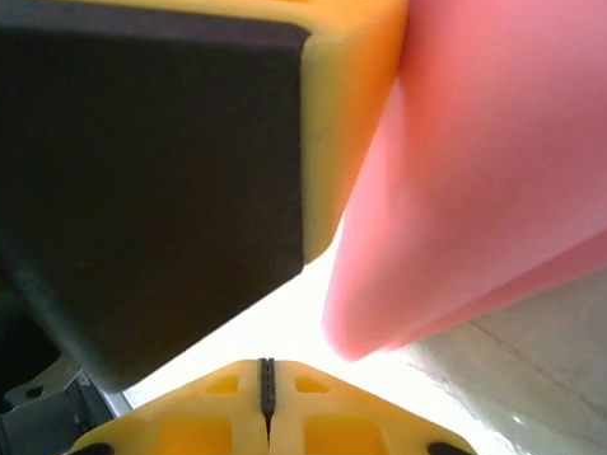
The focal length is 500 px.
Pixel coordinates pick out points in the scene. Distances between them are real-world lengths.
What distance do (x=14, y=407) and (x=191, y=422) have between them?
0.028 metres

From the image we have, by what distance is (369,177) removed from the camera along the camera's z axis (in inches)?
3.70

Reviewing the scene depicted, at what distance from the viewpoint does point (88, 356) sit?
0.203ft

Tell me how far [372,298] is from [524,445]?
0.116 ft

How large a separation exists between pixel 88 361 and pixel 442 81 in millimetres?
63

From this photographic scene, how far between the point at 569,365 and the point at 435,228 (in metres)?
0.027

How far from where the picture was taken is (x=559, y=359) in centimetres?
7.7

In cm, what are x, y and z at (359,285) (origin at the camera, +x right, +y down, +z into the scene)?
(1.1, 1.2, 10.5)

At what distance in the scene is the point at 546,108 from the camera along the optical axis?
6.6 centimetres

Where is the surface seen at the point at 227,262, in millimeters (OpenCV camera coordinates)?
(-9, 4, 62)

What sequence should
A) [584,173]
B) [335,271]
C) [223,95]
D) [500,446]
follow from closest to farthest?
[223,95]
[584,173]
[500,446]
[335,271]

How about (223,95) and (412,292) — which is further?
(412,292)

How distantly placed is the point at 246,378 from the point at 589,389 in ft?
0.164

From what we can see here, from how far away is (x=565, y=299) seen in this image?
74mm

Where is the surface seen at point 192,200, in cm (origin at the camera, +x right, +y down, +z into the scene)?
(-1.2, -0.3, 5.2)

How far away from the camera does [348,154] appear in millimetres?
63

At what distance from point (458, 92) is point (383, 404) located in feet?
0.153

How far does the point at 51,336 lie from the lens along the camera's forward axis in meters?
0.059

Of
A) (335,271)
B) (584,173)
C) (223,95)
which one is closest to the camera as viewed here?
(223,95)

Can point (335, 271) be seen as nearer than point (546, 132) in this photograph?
No

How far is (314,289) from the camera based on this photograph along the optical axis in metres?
0.119

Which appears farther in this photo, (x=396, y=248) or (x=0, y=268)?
(x=396, y=248)

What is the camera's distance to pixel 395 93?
8.2 centimetres
